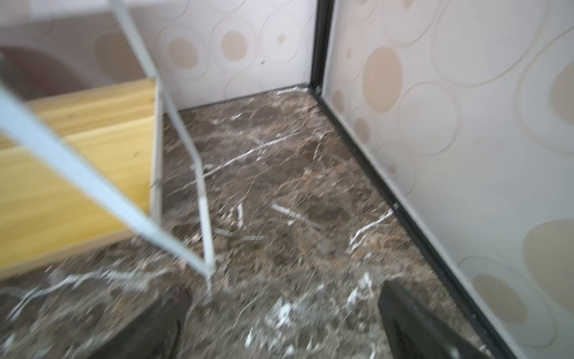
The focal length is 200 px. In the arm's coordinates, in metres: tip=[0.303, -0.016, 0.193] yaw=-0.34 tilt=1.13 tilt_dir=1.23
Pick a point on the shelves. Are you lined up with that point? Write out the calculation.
Shelves: pixel (93, 137)
Spot straight below the gripper: (288, 325)
Offset right in the picture ~ -0.185 m
Offset up in the picture ~ 0.125 m
Picture right, in the arm's axes = (cos(yaw), sin(yaw)) = (cos(-0.34), sin(-0.34)) = (0.943, -0.333)
Picture up, in the arm's axes = (-sin(yaw), cos(yaw)) = (0.333, 0.943)
Move = offset right * picture right + offset up * picture up = -0.185 * (0.943, -0.333) + 0.125 * (0.333, 0.943) = (-0.133, 0.179) m
Goal = tip + move = (0.303, -0.016) + (-0.133, 0.179) = (0.170, 0.163) m
Distance to move = sqrt((-0.133)**2 + 0.179**2) = 0.223 m
Lined up (within 0.02 m)? 0.223 >= 0.02, so no
